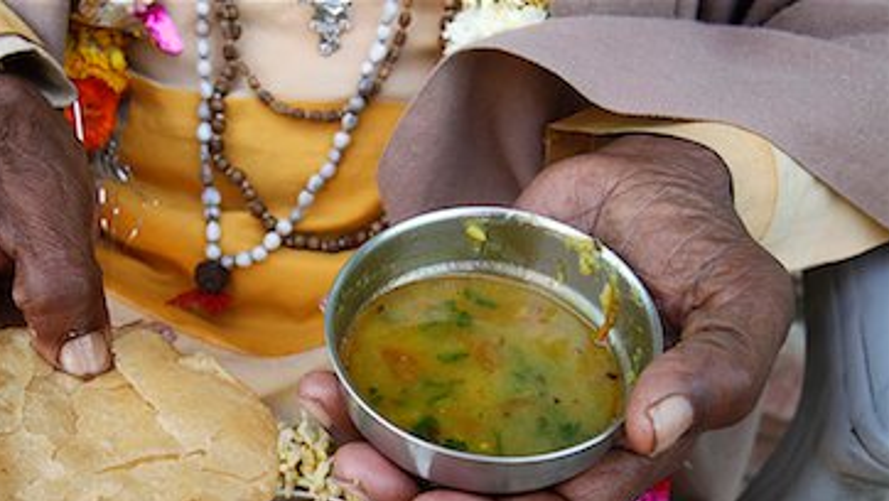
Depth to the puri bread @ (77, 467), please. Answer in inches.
26.3
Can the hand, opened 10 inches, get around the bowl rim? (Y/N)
Y
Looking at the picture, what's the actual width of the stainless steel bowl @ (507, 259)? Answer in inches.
4.5
